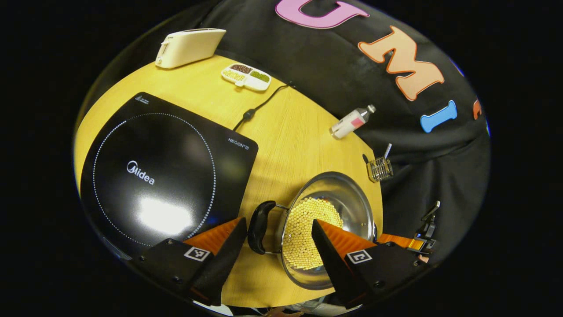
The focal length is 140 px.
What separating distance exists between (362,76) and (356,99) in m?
0.128

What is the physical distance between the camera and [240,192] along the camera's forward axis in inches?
6.96

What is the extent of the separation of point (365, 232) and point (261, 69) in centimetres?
73.6

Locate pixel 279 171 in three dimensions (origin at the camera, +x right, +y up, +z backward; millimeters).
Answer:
(-6, -27, -296)

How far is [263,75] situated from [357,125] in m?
0.390

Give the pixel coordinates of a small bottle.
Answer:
(352,123)

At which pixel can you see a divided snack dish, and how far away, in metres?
[246,77], 0.370 metres

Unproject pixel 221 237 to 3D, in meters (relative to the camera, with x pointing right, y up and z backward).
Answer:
(-0.053, -0.075, -0.097)

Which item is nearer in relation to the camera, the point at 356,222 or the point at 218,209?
the point at 218,209

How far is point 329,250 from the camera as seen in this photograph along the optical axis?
0.281 ft

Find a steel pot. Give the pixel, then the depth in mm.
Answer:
[348,194], 304 mm

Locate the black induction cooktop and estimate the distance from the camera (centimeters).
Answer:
(163,167), 12.6 centimeters

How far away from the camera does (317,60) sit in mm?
384

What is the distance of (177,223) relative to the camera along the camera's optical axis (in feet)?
0.358

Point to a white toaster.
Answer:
(189, 41)

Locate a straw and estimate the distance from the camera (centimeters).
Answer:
[388,150], 48.9 centimeters

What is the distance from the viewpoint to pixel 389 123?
1.717 ft

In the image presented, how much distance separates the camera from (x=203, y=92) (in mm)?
274

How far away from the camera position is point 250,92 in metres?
0.363

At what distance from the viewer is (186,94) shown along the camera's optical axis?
0.799ft

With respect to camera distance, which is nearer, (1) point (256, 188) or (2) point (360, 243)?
(2) point (360, 243)

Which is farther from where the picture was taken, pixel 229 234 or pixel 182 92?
pixel 182 92

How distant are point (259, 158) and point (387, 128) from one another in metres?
0.668
